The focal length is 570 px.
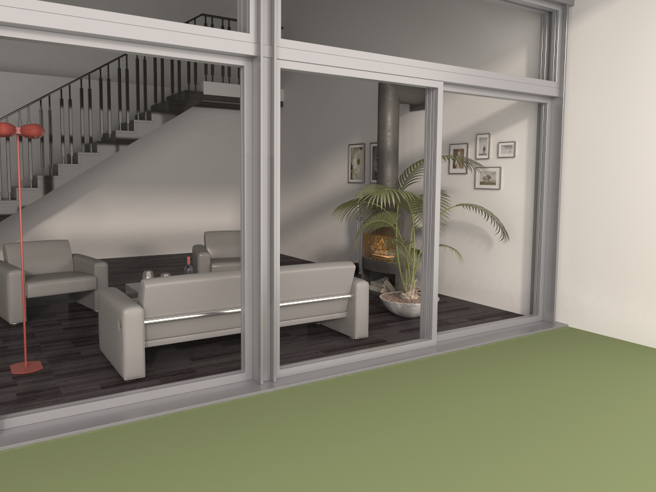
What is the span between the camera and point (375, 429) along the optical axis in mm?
3244

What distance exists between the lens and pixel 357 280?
4938 mm

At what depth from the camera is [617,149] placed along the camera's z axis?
16.6 feet

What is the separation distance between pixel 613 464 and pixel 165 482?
7.27ft

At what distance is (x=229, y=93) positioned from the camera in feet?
31.8

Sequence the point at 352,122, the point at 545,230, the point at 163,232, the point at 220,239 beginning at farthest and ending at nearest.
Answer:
the point at 163,232
the point at 352,122
the point at 220,239
the point at 545,230

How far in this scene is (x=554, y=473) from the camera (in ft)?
9.13

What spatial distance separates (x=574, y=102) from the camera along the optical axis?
5.41m

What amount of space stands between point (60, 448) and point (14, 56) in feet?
28.7

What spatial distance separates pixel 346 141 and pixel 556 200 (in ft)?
12.5

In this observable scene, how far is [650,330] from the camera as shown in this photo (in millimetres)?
4887

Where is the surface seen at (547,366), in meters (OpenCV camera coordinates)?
(1.69, 1.09, 4.37)

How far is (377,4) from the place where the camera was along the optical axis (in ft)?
25.9

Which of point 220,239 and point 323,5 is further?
point 323,5

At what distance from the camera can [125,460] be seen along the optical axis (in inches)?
113

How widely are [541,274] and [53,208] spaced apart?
298 inches

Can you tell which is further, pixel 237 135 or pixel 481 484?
pixel 237 135

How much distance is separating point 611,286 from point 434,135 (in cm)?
220

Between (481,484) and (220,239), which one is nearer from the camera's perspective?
(481,484)

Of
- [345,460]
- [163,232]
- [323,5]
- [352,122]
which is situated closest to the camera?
[345,460]

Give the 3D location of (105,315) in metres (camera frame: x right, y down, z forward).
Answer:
(-1.67, 0.69, 4.27)

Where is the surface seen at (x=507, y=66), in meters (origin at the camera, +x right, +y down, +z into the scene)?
(1.92, -1.68, 6.05)

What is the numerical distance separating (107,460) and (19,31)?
2301mm
